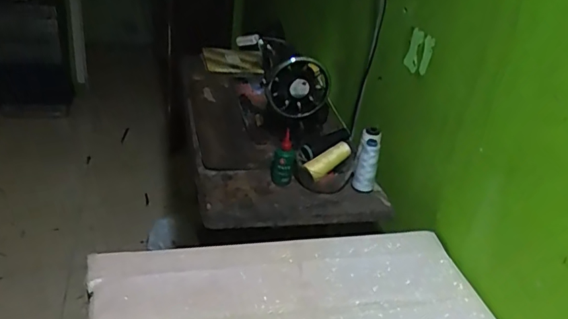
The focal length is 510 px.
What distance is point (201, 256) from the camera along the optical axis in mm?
848

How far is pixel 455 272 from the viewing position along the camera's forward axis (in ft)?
2.878

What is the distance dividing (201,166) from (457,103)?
0.537 m

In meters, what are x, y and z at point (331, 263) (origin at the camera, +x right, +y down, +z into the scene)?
(0.081, 0.177, 0.862)

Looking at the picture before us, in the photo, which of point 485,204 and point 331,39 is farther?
point 331,39

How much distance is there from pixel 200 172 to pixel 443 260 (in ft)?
1.728

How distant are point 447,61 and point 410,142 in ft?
0.637

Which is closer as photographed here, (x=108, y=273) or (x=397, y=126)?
(x=108, y=273)

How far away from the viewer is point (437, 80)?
3.408 ft

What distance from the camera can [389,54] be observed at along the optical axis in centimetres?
119.4

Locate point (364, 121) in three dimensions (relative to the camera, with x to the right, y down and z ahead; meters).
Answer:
(0.201, -0.095, 1.264)

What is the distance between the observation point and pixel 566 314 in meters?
0.673

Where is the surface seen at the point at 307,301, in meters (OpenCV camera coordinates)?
(0.036, 0.223, 0.792)

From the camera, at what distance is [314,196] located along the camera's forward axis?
1071 mm

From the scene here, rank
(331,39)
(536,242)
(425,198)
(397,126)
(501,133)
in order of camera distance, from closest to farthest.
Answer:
(536,242) → (501,133) → (425,198) → (397,126) → (331,39)

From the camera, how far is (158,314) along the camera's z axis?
0.741 meters

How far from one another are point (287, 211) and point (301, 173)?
0.337 feet

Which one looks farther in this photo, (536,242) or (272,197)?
(272,197)

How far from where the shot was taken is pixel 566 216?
0.687m

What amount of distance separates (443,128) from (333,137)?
23.0cm

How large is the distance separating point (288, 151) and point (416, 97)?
1.026ft

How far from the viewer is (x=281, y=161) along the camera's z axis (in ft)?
3.395

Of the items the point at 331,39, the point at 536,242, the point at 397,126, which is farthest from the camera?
the point at 331,39
